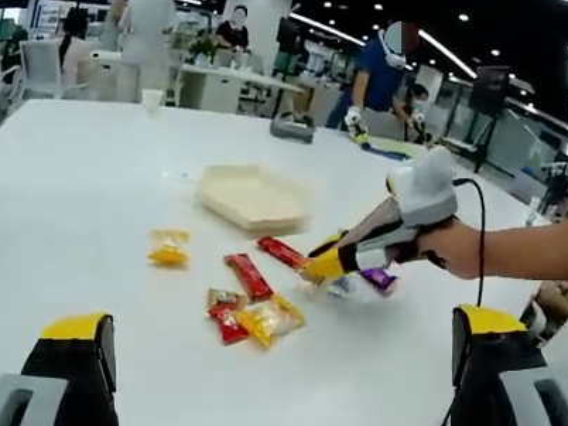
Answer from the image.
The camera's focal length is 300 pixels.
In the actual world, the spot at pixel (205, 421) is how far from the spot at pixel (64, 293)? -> 0.200m
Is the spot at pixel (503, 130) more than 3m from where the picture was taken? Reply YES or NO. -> YES
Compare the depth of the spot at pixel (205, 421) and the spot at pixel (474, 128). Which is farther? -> the spot at pixel (474, 128)
